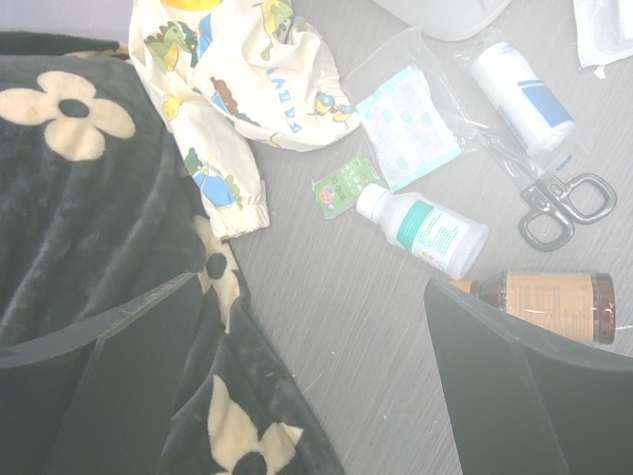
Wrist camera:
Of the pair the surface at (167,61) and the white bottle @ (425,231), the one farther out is the surface at (167,61).
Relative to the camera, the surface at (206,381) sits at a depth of 33.1 cm.
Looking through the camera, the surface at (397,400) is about 34.0 cm away.
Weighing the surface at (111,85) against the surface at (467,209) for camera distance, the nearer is the surface at (467,209).
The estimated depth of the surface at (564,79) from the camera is 27.4 cm.
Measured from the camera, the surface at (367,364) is 35.5 cm away.
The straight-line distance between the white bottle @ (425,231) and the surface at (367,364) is 14.5 cm.
